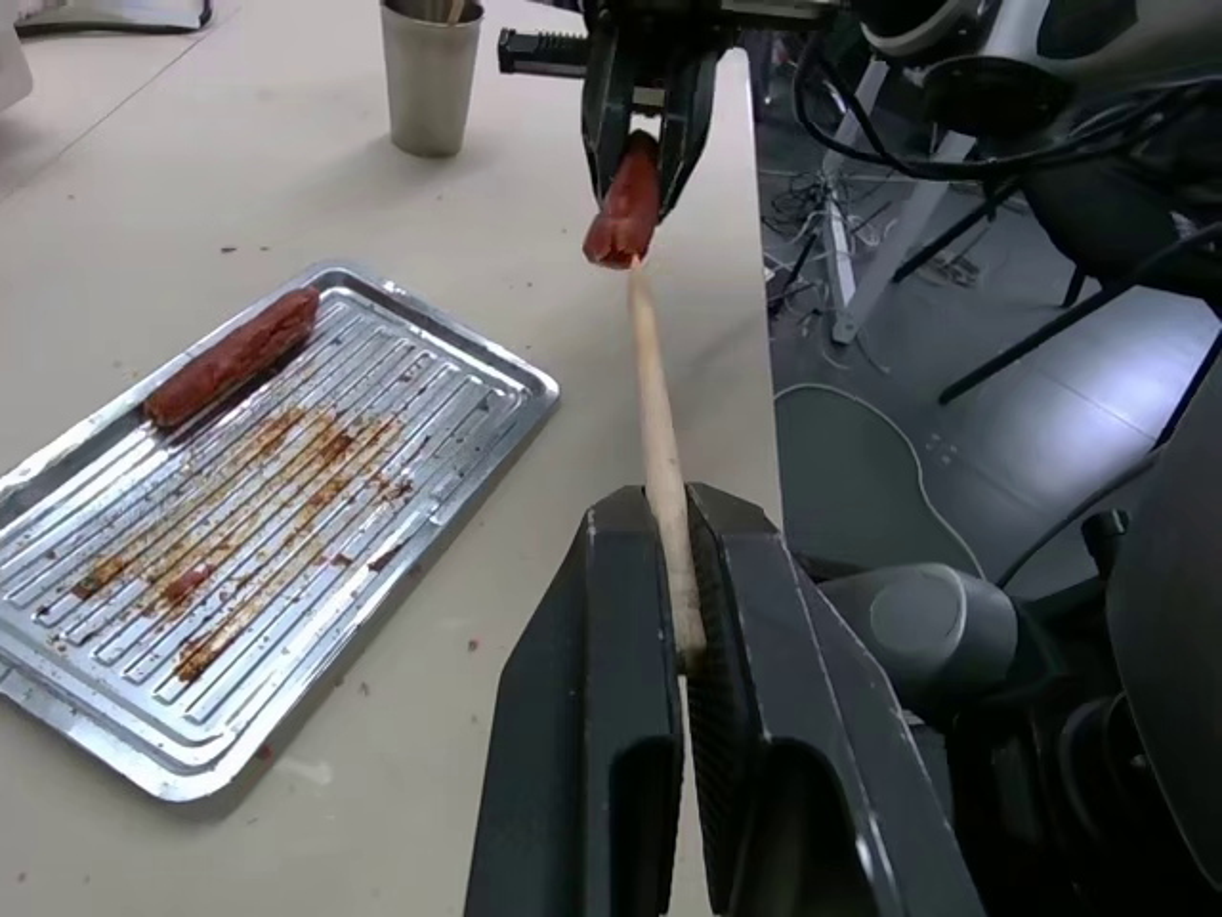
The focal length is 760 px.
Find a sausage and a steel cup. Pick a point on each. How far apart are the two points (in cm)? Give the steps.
Sausage: at (625, 191), depth ~ 21.7 cm
Steel cup: at (428, 73), depth ~ 42.4 cm
Difference in the image plane ~ 17.9 cm
Depth difference = 42.4 - 21.7 = 20.7 cm
Distance = sqrt(difference in the image plane**2 + depth difference**2) = sqrt(17.9**2 + 20.7**2) = 27.4 cm
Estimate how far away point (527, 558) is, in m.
0.300
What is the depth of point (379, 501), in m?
0.296
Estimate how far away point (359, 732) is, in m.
0.243
